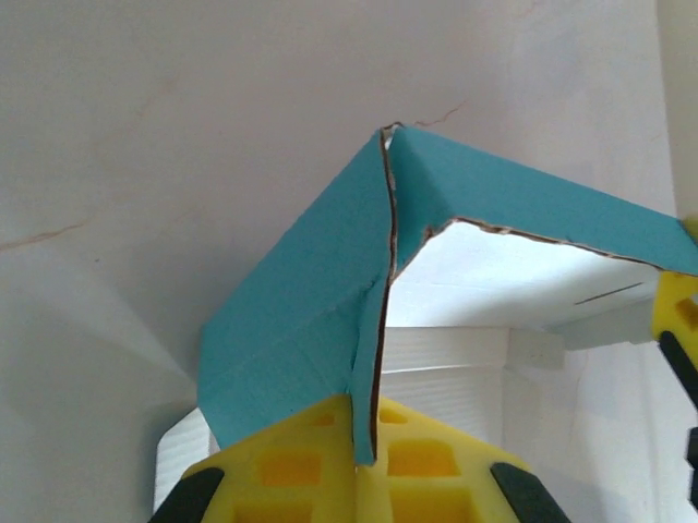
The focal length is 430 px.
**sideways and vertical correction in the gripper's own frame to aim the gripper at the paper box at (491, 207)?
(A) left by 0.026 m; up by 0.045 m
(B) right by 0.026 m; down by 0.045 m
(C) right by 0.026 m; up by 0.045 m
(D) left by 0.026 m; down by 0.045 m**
C

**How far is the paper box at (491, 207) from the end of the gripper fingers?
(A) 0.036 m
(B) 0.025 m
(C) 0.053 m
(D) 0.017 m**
C

